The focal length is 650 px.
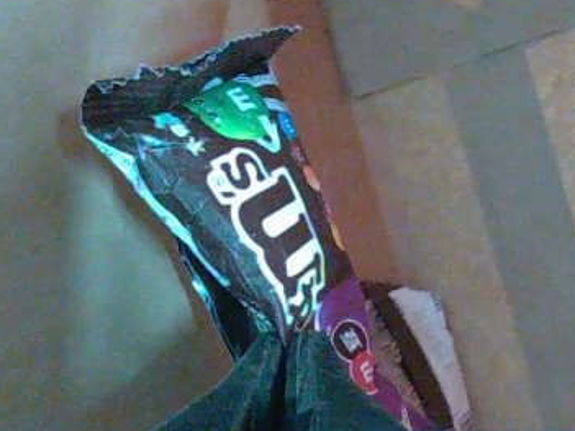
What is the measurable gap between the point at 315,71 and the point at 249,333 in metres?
0.145

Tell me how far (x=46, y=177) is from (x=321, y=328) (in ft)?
0.253

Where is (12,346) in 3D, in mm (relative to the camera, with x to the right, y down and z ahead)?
(-61, 29, 144)

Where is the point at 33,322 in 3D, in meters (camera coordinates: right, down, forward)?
(-0.058, 0.025, 0.149)

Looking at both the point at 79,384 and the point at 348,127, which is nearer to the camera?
the point at 79,384

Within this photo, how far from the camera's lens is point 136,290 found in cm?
17.1

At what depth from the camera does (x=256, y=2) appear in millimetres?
243

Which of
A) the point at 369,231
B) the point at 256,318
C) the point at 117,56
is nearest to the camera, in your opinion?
the point at 256,318

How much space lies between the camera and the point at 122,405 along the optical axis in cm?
16.0

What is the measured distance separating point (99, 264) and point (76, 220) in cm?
1.2

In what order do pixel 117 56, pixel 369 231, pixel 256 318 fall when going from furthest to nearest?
pixel 369 231 > pixel 117 56 > pixel 256 318

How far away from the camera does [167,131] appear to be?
145 millimetres

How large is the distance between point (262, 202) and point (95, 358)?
57 millimetres

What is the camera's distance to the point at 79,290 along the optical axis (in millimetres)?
159

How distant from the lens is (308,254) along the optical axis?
0.492 ft

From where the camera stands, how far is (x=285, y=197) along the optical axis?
5.99 inches

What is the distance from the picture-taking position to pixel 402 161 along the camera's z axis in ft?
0.885

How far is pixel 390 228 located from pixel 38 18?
153 millimetres

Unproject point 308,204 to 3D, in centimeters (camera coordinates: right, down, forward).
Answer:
(0.5, -0.3, 15.7)

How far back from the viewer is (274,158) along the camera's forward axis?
155mm

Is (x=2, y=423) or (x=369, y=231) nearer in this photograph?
(x=2, y=423)

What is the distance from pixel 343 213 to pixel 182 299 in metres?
0.086

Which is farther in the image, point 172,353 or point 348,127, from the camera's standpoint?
point 348,127
